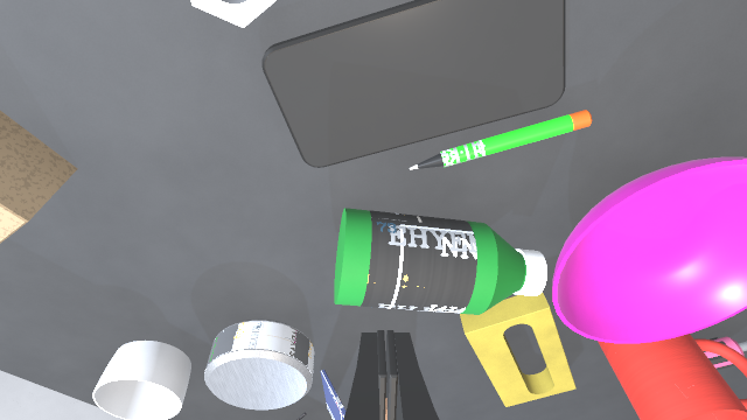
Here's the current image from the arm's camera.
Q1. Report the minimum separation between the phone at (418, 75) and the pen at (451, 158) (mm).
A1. 10mm

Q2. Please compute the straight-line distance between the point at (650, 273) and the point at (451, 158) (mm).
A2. 197mm

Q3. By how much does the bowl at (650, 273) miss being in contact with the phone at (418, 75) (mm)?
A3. 64mm

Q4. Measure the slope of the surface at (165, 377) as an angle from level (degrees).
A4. 89 deg

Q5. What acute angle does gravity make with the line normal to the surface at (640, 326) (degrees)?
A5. 60 deg

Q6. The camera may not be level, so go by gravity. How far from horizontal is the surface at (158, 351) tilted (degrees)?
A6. 84 deg

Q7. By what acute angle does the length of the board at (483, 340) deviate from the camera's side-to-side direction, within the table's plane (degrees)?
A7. 65 deg

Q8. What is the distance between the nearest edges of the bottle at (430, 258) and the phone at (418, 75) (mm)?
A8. 28mm

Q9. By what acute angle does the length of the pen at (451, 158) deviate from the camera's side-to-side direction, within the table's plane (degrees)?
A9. 17 deg

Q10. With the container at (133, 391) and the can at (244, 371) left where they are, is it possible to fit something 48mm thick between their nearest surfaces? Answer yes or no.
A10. No

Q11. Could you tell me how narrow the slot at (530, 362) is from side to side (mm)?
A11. 24mm

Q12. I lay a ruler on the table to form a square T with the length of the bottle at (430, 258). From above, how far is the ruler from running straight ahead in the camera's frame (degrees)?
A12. 10 deg

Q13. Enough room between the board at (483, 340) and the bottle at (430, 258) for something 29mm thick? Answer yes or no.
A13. Yes

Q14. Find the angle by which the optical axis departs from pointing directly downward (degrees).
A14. 38 deg

